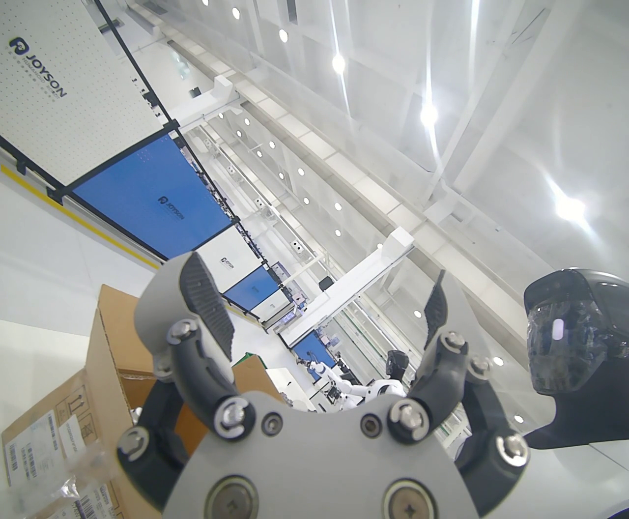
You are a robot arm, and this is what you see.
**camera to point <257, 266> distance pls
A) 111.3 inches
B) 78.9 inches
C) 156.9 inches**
C)

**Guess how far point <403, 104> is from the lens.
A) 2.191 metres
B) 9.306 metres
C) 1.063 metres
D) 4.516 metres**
D)

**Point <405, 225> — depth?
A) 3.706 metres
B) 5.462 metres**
B)

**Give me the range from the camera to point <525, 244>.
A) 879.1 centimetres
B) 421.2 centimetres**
B)

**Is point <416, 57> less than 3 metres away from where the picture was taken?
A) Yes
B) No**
B)

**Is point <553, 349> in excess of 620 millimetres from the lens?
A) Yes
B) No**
B)

